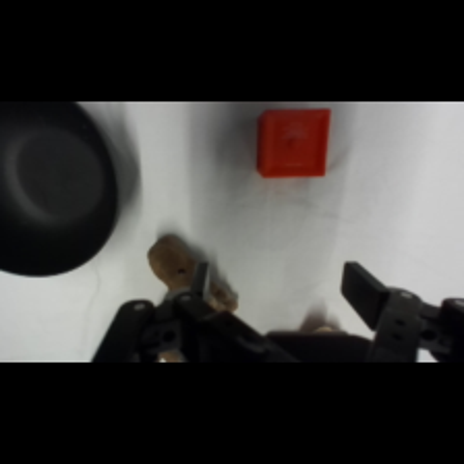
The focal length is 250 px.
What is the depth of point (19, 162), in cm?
26.2
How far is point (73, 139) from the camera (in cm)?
25.7
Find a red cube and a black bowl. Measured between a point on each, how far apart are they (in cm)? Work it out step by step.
Red cube: pixel (293, 143), depth ≈ 22.1 cm
Black bowl: pixel (59, 191), depth ≈ 27.2 cm
Difference in the image plane ≈ 24.4 cm
Depth difference = 27.2 − 22.1 = 5.1 cm
Total distance = √(difference in the image plane² + depth difference²) = √(24.4² + 5.1²) = 24.9 cm
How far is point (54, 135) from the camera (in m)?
0.255
